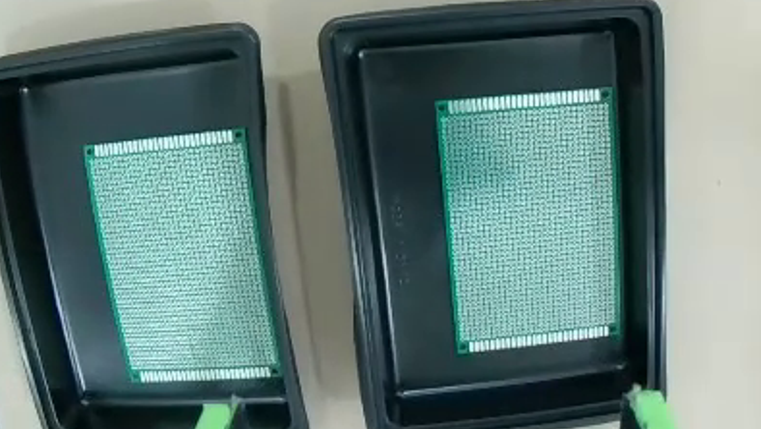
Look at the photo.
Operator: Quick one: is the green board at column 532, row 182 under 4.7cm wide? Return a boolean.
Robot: False
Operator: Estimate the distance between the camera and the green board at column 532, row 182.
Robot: Approx. 31.3cm
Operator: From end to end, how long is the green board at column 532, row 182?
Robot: Approx. 11.8cm
